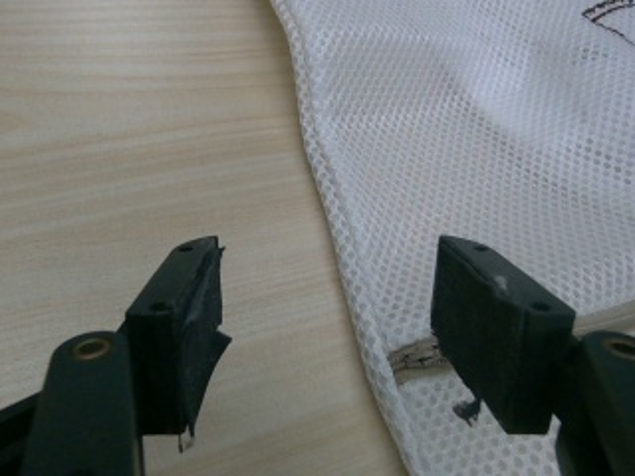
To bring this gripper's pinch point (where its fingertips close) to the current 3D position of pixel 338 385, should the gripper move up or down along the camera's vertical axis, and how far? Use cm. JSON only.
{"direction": "down", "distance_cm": 4.1}

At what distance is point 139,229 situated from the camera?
148 mm

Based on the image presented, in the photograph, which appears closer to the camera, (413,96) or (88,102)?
(88,102)

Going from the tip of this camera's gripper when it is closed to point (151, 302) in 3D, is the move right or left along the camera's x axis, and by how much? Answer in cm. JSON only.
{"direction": "left", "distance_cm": 3.1}

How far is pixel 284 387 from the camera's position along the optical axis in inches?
5.40

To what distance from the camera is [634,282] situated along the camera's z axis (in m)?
0.174

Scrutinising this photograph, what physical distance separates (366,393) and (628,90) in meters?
0.193

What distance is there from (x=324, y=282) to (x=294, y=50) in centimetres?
10.6

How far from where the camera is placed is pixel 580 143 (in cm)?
20.9

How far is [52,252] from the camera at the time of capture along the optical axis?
13.5 cm

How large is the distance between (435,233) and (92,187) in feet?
0.434

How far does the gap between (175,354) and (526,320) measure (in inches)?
2.27

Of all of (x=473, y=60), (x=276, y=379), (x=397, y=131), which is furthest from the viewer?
(x=473, y=60)

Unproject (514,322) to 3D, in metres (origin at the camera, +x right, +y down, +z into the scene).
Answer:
(0.033, 0.014, 0.074)

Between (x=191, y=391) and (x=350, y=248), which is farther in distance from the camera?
(x=350, y=248)

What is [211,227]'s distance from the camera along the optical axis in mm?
156

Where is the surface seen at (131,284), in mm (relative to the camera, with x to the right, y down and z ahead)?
(-61, 15, 138)

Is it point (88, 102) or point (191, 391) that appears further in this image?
point (88, 102)

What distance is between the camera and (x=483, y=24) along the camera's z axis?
233 millimetres

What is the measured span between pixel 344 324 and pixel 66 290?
0.093 metres

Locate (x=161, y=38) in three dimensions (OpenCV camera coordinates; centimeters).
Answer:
(-7.2, -9.2, 19.4)

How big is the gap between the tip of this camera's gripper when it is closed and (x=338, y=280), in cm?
4.9

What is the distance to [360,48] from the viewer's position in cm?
19.9

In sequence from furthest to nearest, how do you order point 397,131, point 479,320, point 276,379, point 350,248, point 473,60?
point 473,60 > point 397,131 > point 350,248 > point 276,379 > point 479,320

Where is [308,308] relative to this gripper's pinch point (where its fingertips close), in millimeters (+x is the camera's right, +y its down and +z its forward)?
(-7, 17, 39)

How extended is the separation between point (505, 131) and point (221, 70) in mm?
138

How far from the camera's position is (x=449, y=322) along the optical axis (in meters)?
0.097
